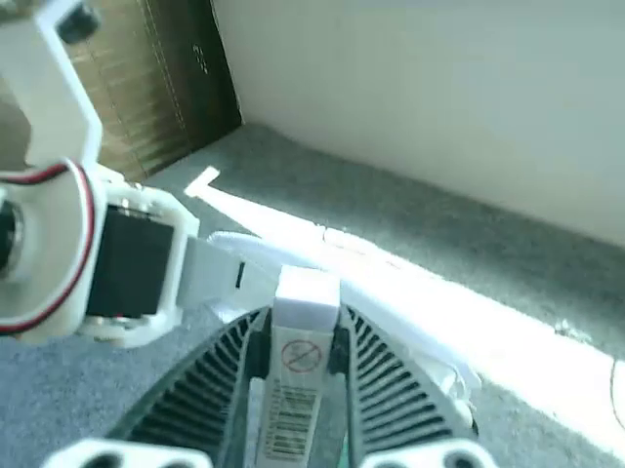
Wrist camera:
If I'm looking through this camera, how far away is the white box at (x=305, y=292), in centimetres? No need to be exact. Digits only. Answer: 12
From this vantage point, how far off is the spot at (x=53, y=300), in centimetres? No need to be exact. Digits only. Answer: 12
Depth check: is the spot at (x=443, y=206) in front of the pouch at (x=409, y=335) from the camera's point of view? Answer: no
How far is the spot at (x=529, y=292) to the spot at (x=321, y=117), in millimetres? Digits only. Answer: 390
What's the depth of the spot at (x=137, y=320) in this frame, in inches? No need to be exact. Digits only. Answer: 6
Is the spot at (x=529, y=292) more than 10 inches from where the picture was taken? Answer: yes
